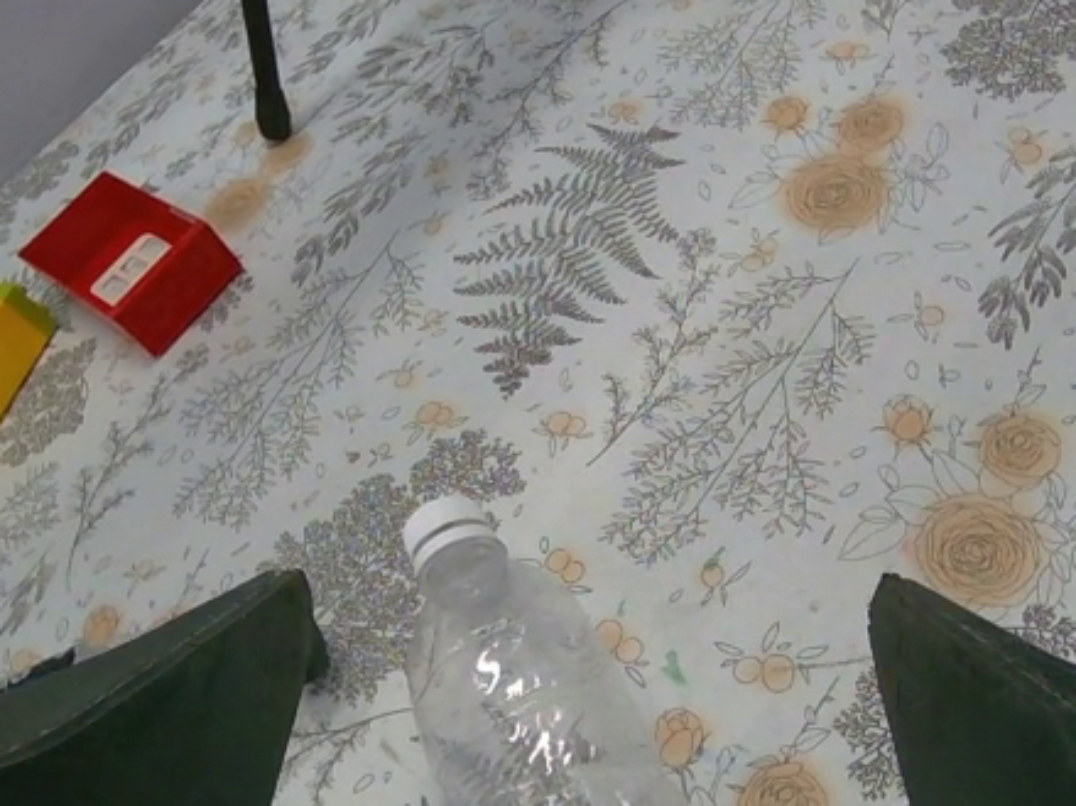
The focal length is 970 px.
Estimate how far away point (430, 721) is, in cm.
34.0
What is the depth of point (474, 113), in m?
0.50
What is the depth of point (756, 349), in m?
0.38
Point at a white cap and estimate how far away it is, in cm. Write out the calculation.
Location: (449, 520)
Edges: (406, 544), (481, 508)
Span in pixels = √((481 - 406)² + (544 - 508)²) = 83 px
True span ≈ 2.8 cm
Distance from the camera = focal length × true span / span in pixels = 970 × 2.8 / 83 = 32.7 cm
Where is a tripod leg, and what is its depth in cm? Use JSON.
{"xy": [273, 118], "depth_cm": 51.9}
